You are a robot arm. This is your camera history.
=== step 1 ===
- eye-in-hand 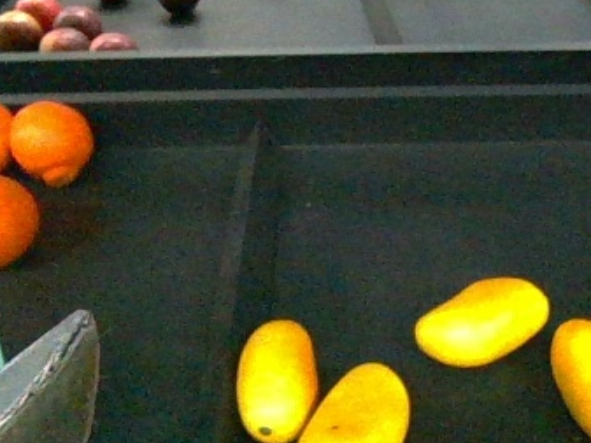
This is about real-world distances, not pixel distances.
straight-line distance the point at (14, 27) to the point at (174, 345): 0.702 m.
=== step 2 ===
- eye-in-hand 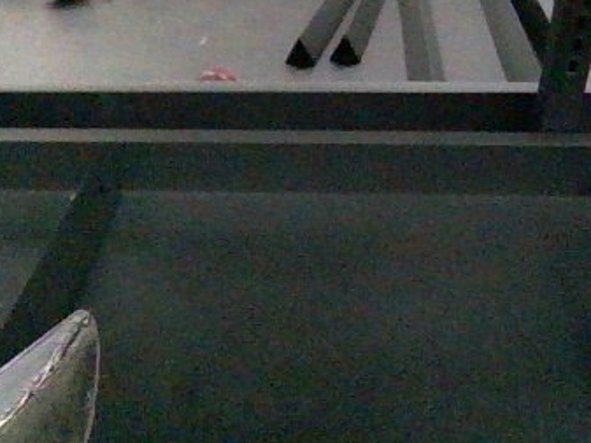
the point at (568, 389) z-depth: 0.587 m.
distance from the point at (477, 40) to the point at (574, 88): 0.376 m.
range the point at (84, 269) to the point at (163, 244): 0.083 m.
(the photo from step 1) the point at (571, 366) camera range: 0.547 m.
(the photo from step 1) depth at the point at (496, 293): 0.603 m.
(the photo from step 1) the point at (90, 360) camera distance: 0.104 m.
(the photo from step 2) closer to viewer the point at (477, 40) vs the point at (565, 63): The point at (565, 63).
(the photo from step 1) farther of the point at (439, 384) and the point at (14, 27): The point at (14, 27).
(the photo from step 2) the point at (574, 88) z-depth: 0.744 m.
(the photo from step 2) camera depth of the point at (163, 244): 0.754 m.
